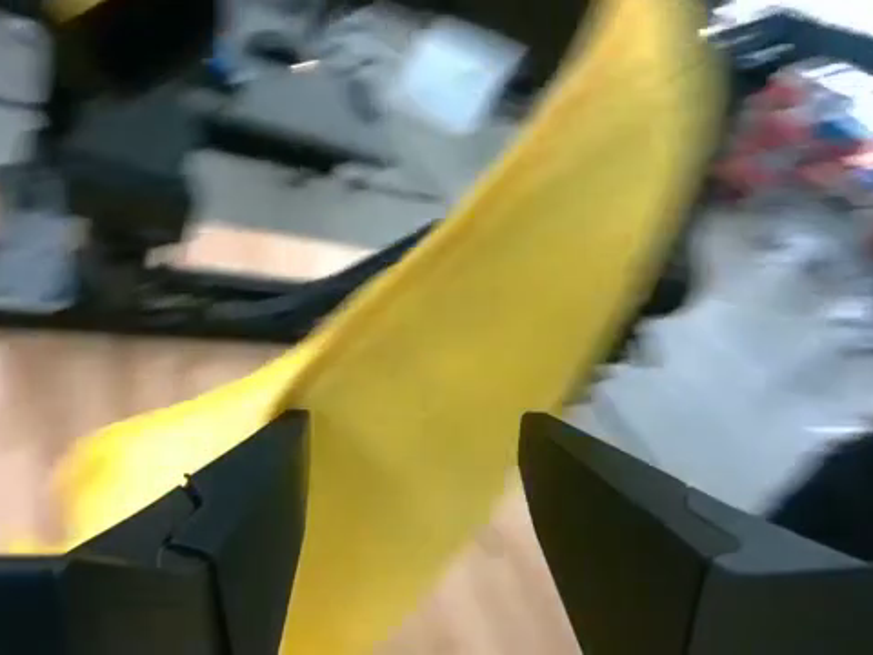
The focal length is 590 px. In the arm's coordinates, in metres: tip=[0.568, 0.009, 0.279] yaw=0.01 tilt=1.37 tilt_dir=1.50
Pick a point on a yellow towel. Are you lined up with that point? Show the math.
Yellow towel: pixel (484, 346)
Spot straight below the gripper: (362, 531)
Offset right in the picture ~ 0.009 m
Offset up in the picture ~ 0.016 m
Picture right, in the arm's axes = (cos(yaw), sin(yaw)) = (cos(0.01), sin(0.01)) = (1.000, 0.010)
Picture up, in the arm's axes = (-sin(yaw), cos(yaw)) = (-0.010, 1.000)
Move = offset right * picture right + offset up * picture up = 0.009 * (1.000, 0.010) + 0.016 * (-0.010, 1.000) = (0.009, 0.016) m
Goal = tip + move = (0.568, 0.009) + (0.009, 0.016) = (0.577, 0.025) m
Length of the move = sqrt(0.009**2 + 0.016**2) = 0.018 m
Lined up (within 0.02 m)? 0.018 < 0.02, so yes
